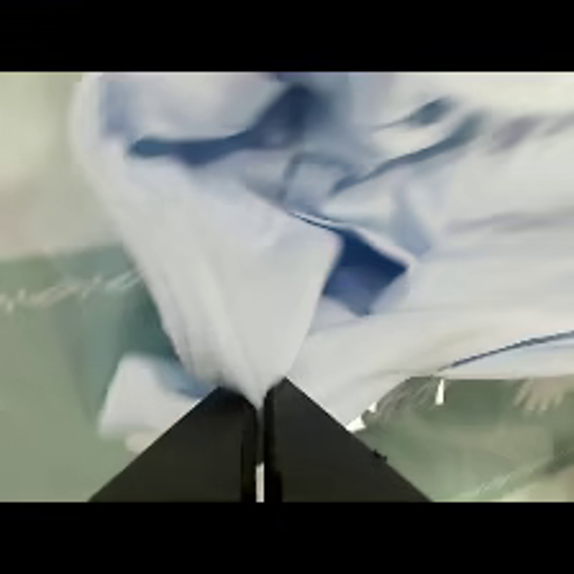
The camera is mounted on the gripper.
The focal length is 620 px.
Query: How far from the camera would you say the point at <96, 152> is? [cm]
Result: 27.5
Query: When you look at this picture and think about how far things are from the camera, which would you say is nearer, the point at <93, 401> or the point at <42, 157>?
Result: point at <42, 157>
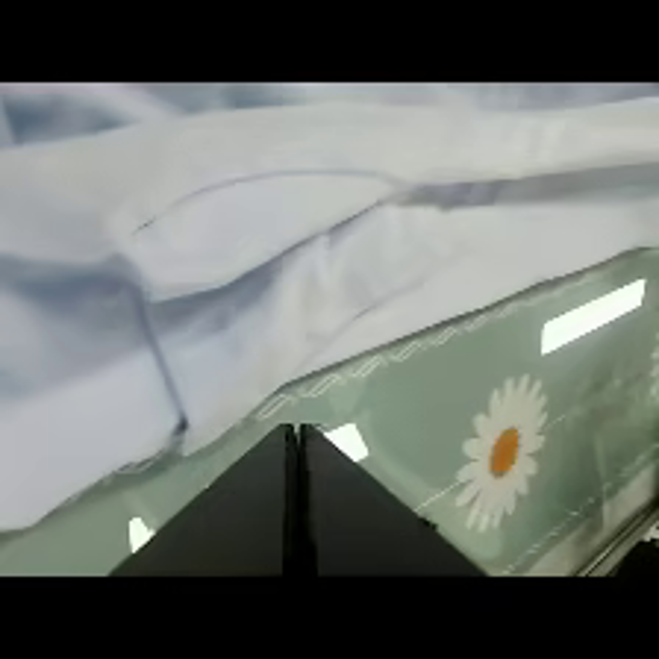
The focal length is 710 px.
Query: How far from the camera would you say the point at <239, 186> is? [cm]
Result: 30.7
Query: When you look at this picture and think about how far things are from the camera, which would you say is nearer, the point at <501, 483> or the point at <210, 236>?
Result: point at <210, 236>
